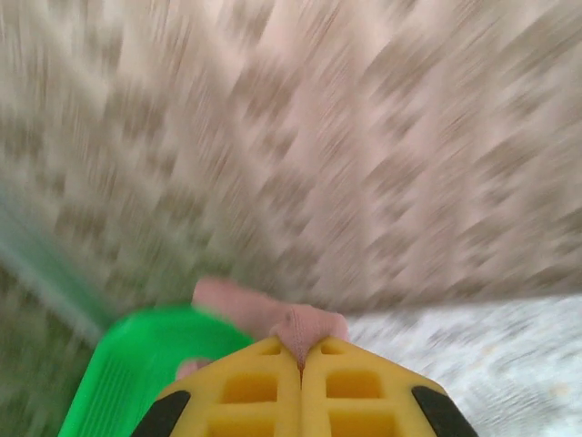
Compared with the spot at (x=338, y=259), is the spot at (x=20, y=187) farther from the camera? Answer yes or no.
no
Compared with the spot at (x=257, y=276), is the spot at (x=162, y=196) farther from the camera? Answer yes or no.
no
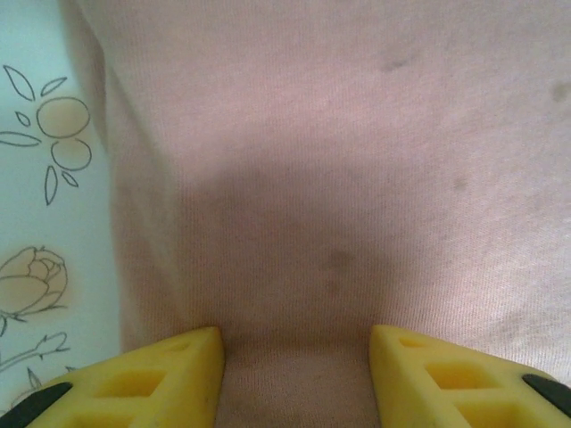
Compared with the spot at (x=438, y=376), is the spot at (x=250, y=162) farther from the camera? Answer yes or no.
yes
